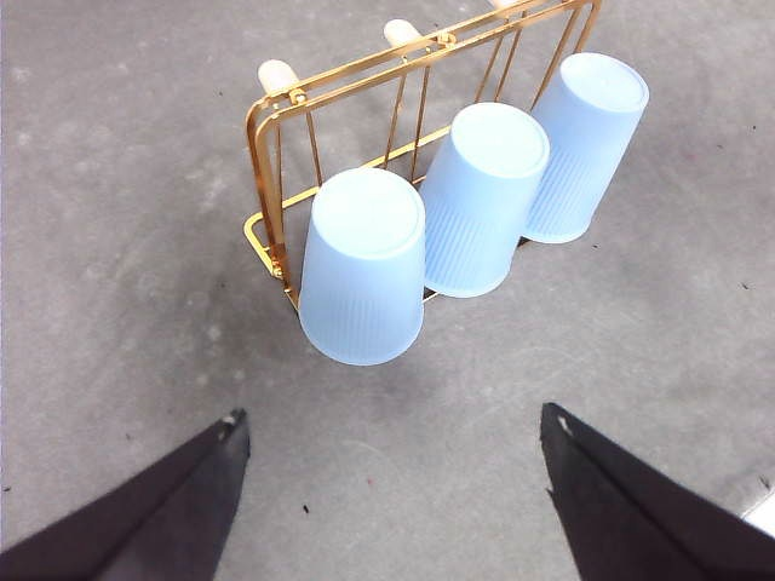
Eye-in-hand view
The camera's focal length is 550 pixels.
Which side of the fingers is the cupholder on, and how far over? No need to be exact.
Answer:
That's 7 cm to the left.
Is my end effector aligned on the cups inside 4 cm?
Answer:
Yes.
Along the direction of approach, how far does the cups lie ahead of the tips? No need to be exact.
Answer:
13 cm forward.
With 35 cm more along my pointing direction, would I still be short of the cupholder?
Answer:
No.
